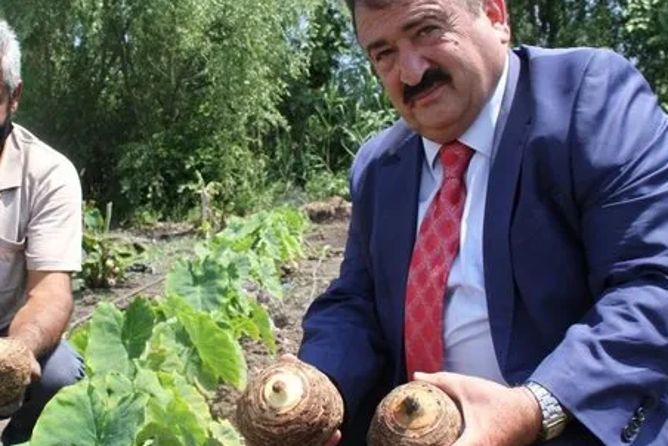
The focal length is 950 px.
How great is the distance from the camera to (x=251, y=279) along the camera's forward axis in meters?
5.38

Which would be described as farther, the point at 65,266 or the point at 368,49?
the point at 65,266

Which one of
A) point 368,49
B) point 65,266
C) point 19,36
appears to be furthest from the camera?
point 19,36

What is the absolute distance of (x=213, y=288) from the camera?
357 cm

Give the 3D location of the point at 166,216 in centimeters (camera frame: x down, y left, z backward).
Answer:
(-9, 234, -1313)

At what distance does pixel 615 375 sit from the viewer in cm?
183

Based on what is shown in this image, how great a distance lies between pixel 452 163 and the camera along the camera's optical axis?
2.24 meters

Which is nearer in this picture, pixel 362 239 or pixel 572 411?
pixel 572 411

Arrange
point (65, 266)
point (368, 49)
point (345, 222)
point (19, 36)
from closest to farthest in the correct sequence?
1. point (368, 49)
2. point (65, 266)
3. point (345, 222)
4. point (19, 36)

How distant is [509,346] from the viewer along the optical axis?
6.75 feet

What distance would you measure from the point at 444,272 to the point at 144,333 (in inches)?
37.2

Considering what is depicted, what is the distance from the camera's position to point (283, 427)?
1855 mm

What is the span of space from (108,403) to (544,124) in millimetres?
1106

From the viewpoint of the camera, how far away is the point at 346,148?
1458cm

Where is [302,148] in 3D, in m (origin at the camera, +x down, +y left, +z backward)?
(-1.20, 0.52, -15.34)

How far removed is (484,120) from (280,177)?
1257 cm

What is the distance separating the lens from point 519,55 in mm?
2257

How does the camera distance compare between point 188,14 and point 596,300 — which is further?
point 188,14

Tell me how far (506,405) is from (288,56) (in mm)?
12681

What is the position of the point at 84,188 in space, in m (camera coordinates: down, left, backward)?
(-0.55, 3.88, -14.58)

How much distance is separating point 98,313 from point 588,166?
142cm

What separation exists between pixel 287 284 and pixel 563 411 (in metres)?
4.61

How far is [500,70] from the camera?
7.20ft
